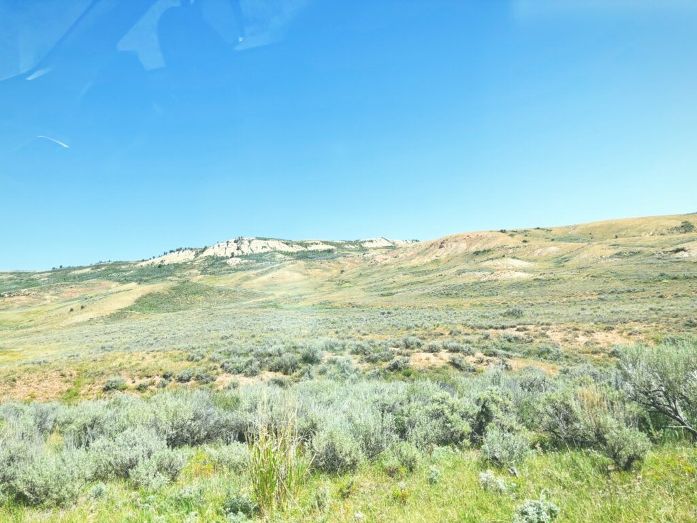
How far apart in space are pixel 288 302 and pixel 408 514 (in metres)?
66.3

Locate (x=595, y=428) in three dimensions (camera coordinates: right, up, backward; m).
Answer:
(3.54, -2.40, -4.41)

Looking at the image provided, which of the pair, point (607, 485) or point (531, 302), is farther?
point (531, 302)

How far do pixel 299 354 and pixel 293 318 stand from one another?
23.3m

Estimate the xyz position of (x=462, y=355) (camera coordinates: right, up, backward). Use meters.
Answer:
(6.13, -5.07, -16.55)

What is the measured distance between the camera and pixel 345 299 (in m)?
66.1

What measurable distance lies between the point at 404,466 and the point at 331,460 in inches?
43.9

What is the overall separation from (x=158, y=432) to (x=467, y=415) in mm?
6373

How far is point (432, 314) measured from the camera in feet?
115

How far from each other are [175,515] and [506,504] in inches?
150

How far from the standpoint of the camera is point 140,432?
5.58 meters

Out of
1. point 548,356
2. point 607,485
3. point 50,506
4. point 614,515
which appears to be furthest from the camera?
point 548,356

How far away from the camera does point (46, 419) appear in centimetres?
751

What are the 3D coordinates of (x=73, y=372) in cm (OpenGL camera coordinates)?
(-1502, -607, -1680)

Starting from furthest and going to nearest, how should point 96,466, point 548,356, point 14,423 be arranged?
point 548,356 → point 14,423 → point 96,466

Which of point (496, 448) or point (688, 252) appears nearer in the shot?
point (496, 448)

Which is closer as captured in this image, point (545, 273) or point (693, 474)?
point (693, 474)

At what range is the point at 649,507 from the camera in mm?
2809

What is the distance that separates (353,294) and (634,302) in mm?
51653

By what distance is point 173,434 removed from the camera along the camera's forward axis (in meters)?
6.40

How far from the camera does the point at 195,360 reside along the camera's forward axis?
18.2 m

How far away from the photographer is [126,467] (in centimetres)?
496

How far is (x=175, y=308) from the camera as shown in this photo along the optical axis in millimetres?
78438
